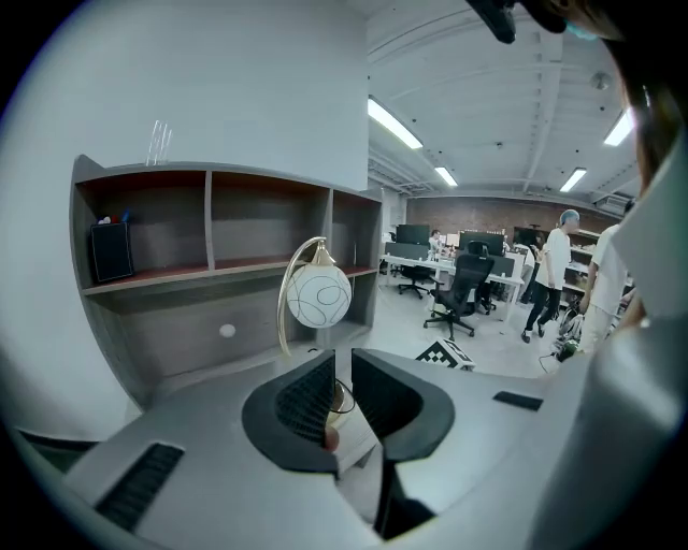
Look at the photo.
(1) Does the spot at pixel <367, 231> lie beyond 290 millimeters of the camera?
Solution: yes
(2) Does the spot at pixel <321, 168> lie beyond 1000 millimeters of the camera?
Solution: no
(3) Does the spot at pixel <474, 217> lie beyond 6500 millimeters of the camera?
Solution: no
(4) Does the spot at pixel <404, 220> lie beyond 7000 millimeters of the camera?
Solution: no
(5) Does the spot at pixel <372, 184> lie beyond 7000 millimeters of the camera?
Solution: no
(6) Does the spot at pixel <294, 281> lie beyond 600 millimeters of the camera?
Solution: no
